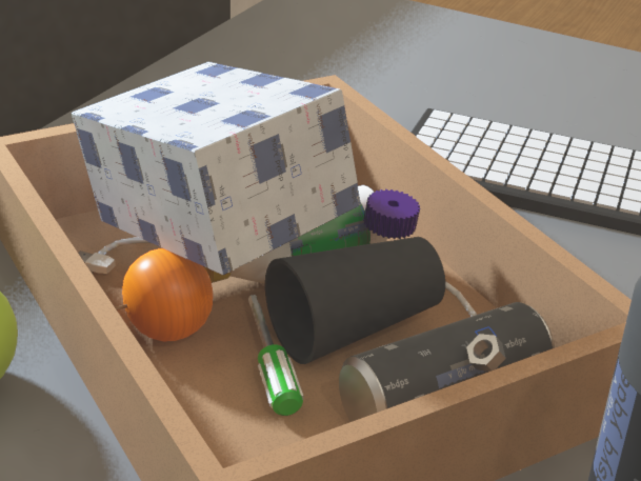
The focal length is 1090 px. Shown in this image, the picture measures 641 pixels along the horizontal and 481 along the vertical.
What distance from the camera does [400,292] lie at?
28.02 inches

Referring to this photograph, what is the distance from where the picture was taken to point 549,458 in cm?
65.6

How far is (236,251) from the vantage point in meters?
0.671

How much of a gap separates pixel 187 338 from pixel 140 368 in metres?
0.141

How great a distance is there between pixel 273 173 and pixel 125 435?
0.180m

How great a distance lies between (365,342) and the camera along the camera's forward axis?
74.1cm

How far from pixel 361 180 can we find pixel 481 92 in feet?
0.826

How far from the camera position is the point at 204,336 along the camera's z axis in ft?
2.428

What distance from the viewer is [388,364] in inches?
25.14

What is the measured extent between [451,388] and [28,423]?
26.0cm

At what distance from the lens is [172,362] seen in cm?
71.5

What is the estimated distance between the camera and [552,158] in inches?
37.46

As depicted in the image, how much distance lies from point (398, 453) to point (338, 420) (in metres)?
0.101

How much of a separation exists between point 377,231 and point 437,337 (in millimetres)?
127

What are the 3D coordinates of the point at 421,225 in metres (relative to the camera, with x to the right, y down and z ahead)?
(0.079, -0.012, 0.845)

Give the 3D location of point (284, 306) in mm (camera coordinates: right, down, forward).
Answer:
(-24, 45, 740)

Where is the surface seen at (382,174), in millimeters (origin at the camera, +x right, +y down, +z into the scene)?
(50, -54, 880)

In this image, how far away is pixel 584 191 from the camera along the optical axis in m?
0.904
